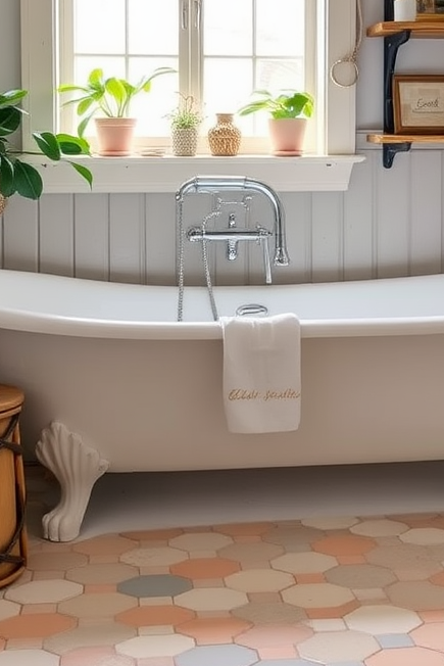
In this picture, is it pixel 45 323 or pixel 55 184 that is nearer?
pixel 45 323

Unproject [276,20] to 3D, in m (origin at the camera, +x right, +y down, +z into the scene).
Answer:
(0.19, -1.12, 4.23)

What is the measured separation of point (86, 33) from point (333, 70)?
877mm

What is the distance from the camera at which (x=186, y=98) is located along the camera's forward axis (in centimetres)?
419

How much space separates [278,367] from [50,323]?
622 mm

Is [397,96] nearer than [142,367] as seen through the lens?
No

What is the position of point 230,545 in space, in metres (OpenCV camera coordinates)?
(0.03, 0.58, 3.38)

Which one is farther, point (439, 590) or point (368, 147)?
point (368, 147)

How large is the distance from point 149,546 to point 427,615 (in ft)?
2.78

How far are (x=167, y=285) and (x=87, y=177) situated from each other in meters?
0.50

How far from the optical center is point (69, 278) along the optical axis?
4.06 meters

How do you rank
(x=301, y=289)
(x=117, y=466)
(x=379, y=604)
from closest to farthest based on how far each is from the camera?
(x=379, y=604) → (x=117, y=466) → (x=301, y=289)

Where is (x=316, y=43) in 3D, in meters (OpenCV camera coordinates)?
(0.34, -1.04, 4.24)

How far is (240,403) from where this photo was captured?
10.9 feet

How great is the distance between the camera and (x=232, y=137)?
4113 mm

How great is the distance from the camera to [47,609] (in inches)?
117

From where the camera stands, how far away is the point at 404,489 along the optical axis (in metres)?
3.83

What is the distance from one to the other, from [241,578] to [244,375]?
20.9 inches

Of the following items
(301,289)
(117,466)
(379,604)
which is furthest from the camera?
(301,289)

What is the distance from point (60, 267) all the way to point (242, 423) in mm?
1151

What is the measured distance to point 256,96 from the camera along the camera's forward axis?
13.9 ft

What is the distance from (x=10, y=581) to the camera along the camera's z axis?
313 cm

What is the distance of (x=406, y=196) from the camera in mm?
4298
